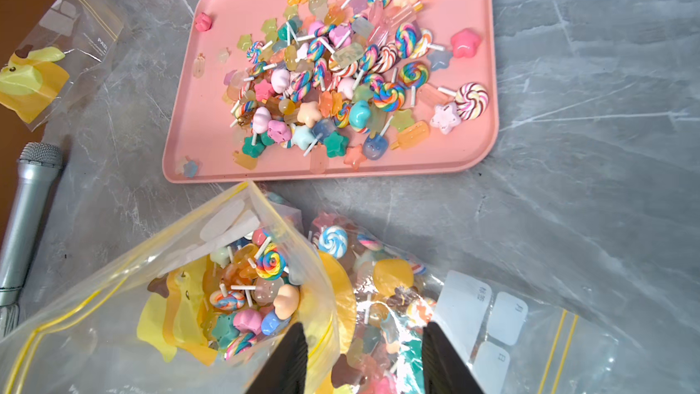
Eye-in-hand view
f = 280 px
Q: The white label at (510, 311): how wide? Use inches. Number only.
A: 0.8
